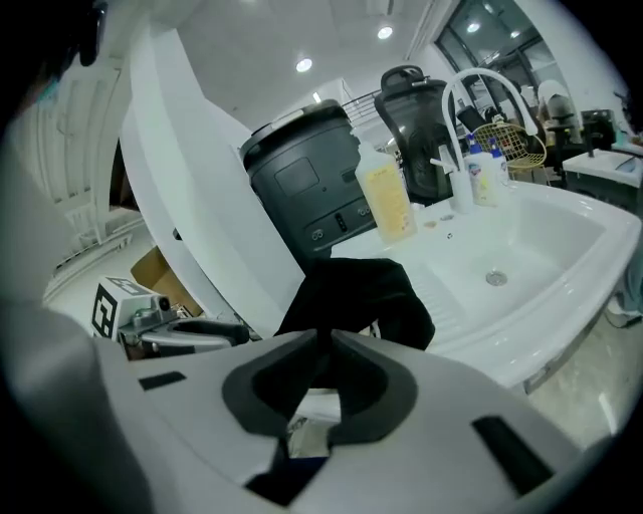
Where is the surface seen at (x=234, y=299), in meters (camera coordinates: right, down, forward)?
(-0.326, 0.158, 0.495)

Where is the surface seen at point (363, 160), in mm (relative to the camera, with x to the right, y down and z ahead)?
(95, -234, 326)

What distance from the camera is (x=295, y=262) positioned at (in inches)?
25.76

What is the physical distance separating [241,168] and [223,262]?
0.392m

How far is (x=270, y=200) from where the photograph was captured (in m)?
0.623

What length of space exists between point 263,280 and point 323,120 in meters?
0.663

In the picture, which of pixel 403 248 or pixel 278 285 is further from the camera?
pixel 278 285

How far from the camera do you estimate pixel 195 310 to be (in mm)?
1048

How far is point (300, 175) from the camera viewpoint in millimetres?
574

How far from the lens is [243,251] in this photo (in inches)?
16.46

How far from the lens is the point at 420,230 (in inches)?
15.05

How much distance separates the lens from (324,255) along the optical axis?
0.694 metres

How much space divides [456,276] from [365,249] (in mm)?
255

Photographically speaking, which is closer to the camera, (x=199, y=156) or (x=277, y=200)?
(x=199, y=156)

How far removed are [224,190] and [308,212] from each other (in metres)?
0.335

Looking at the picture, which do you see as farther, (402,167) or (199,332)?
(402,167)

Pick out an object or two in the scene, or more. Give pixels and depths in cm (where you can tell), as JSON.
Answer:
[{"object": "curved faucet", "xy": [485, 72]}, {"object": "dark bin", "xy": [301, 186], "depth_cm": 59.0}, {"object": "black cloth", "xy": [357, 293]}]

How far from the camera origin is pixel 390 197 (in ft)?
1.109
